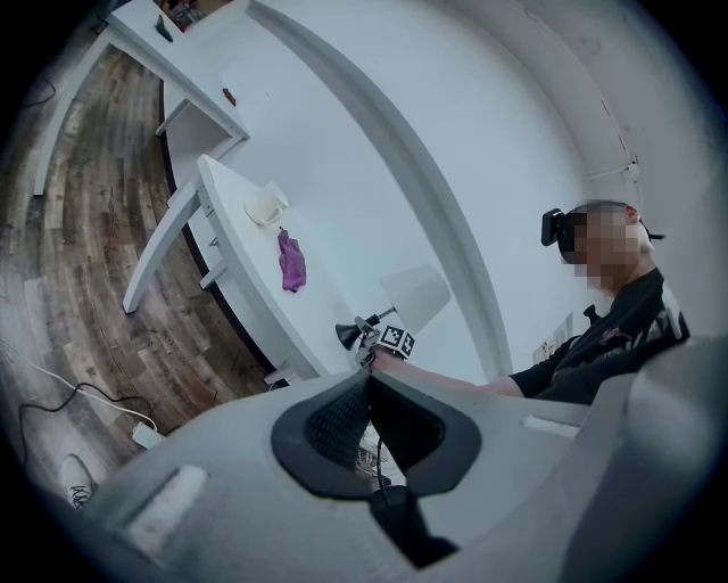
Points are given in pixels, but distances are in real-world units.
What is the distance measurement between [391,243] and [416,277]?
42.1cm

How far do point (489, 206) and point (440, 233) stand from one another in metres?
0.293

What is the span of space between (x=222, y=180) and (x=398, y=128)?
87.8cm

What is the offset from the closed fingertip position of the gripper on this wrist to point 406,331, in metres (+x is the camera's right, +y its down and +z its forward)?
(0.103, 0.067, 0.343)

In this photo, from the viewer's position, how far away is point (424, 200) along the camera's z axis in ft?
2.756

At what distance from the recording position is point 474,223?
72.6 cm

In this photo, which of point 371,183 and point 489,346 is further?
point 489,346

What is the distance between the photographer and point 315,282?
0.606 meters

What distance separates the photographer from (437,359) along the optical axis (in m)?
1.009

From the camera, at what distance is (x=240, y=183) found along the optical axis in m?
0.382

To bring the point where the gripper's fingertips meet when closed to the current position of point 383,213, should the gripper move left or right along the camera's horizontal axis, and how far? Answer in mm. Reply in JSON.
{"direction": "right", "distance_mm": 85}

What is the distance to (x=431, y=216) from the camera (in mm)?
854

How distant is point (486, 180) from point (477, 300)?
0.675 m

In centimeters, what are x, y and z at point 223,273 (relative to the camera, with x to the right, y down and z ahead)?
(-84.2, -8.1, 85.1)

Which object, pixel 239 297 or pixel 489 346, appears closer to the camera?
pixel 239 297

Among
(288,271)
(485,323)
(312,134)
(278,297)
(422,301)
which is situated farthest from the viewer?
(485,323)

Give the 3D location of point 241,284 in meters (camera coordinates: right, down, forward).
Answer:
(-0.263, -0.007, 0.320)

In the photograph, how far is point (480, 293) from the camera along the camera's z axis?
0.915m

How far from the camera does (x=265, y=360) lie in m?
0.970

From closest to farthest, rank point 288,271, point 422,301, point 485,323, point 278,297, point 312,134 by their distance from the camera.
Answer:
point 278,297 < point 288,271 < point 422,301 < point 312,134 < point 485,323

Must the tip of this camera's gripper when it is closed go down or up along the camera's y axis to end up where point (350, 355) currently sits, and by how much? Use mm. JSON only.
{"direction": "down", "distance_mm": 162}

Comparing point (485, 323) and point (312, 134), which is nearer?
point (312, 134)

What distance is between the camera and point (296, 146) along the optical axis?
0.758 m

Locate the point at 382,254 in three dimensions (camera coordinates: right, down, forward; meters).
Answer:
(0.088, -0.171, 0.882)

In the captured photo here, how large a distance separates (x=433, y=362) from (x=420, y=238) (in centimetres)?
76.9

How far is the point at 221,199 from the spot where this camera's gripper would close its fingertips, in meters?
0.425

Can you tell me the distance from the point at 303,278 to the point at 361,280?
0.483 m
